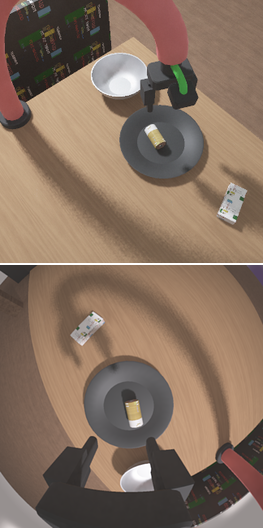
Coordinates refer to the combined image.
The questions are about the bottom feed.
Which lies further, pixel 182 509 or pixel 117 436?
pixel 117 436

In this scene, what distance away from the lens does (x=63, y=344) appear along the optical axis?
0.27m

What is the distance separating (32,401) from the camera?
0.93 meters

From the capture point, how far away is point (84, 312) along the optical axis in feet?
0.85

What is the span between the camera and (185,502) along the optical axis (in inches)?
12.73

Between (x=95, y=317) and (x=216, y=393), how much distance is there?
16.00 inches

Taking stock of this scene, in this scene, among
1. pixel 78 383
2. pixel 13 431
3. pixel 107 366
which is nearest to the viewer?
pixel 107 366

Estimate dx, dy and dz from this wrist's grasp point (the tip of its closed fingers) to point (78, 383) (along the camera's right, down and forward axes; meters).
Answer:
(-0.129, -0.098, 0.139)

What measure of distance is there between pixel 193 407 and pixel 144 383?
160mm

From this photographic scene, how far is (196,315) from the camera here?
0.26 meters

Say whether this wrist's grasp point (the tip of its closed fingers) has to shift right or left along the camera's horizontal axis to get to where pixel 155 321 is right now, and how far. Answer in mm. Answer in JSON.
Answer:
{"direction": "right", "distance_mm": 78}

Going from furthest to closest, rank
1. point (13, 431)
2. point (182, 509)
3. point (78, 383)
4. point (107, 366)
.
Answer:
1. point (13, 431)
2. point (78, 383)
3. point (107, 366)
4. point (182, 509)

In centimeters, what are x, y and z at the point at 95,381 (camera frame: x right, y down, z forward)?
(-8.6, -3.7, 27.0)

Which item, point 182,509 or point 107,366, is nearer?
point 182,509

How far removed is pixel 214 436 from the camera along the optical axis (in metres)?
0.31

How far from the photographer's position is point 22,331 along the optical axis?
0.81m

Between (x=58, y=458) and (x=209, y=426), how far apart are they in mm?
390

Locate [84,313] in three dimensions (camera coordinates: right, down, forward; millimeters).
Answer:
(-135, -240, 259)

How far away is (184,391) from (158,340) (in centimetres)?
14.9

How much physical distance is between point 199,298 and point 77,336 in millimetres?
404

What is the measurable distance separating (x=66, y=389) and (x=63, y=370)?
5.5 centimetres

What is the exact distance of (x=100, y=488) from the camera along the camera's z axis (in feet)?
3.55

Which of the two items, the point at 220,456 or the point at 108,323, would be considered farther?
the point at 220,456

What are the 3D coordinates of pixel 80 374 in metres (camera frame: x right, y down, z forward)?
(-0.136, -0.058, 0.285)

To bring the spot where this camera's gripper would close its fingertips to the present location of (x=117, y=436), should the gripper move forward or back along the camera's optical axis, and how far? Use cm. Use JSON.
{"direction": "forward", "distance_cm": 14.7}

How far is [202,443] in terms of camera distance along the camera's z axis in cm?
31.5

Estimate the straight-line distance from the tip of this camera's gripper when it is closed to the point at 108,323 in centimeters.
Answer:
28.9
